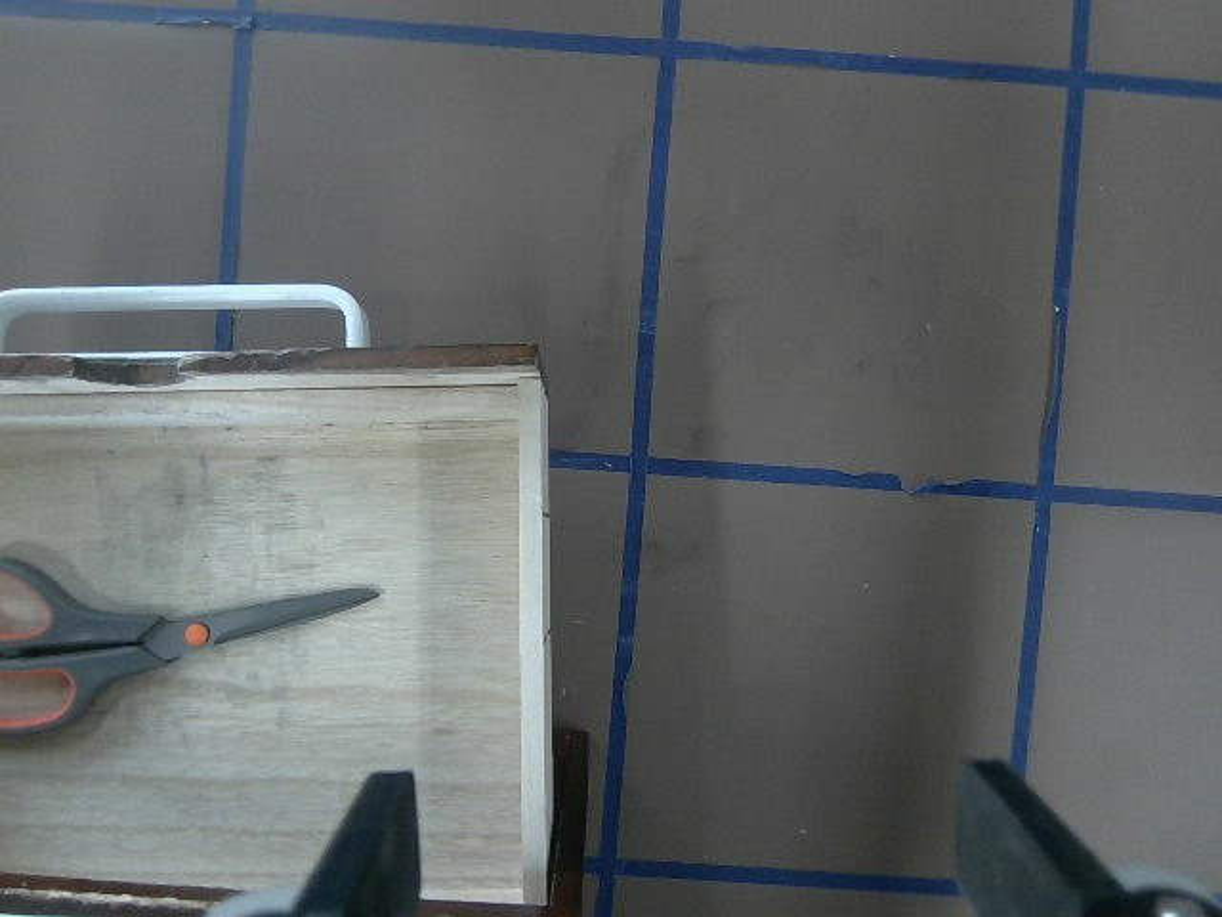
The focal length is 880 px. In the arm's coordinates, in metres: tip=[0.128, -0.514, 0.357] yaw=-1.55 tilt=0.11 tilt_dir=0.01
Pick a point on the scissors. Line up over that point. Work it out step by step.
Scissors: at (65, 648)
Spot straight below the gripper: (639, 569)
Error right in the picture ≈ -0.252 m
Error up in the picture ≈ -0.015 m
Picture right, in the arm's axes = (cos(yaw), sin(yaw)) = (cos(-1.55), sin(-1.55)) = (0.021, -1.000)
Picture up, in the arm's axes = (-sin(yaw), cos(yaw)) = (1.000, 0.021)
Move = error right * picture right + error up * picture up = -0.252 * (0.021, -1.000) + (-0.015) * (1.000, 0.021) = (-0.020, 0.252) m
Target = tip + move = (0.128, -0.514) + (-0.020, 0.252) = (0.108, -0.262) m
Distance to move = sqrt((-0.020)^2 + 0.252^2) = 0.253 m
Lined up to begin with (within 0.02 m)? 0.253 >= 0.02, so no
